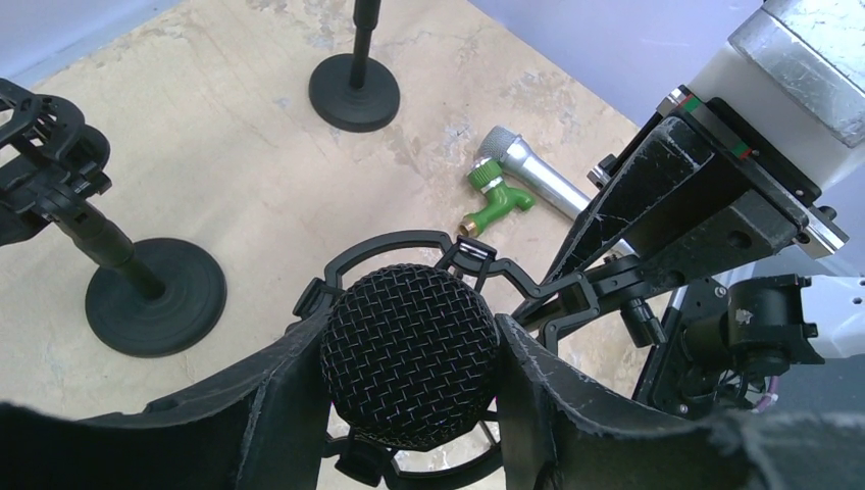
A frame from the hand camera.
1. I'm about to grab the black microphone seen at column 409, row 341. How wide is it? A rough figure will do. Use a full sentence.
Measured across, the black microphone seen at column 409, row 341 comes to 48mm.
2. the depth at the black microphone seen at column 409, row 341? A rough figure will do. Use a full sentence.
The camera is separated from the black microphone seen at column 409, row 341 by 120mm.
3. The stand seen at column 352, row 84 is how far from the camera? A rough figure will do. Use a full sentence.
Along the camera's viewing axis, the stand seen at column 352, row 84 is 518mm out.
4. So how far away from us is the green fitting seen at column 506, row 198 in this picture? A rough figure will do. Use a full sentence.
From where the picture was taken, the green fitting seen at column 506, row 198 is about 516mm away.
